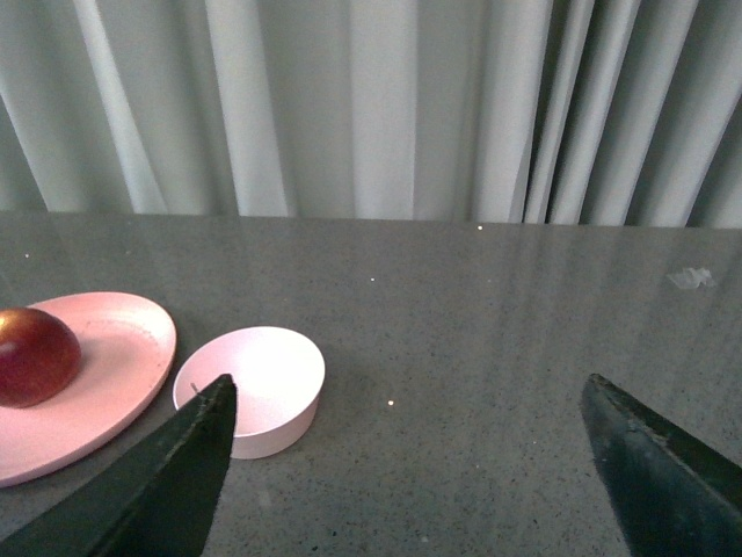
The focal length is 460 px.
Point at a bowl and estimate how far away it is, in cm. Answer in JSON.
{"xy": [274, 364], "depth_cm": 43.3}
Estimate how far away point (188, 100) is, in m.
0.658
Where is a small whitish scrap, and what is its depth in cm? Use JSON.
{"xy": [689, 279], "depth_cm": 57.7}
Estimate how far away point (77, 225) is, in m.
0.710
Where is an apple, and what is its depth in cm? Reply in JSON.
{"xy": [39, 348], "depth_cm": 39.0}
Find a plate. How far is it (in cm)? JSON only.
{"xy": [124, 331], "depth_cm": 48.9}
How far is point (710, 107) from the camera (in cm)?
57.8
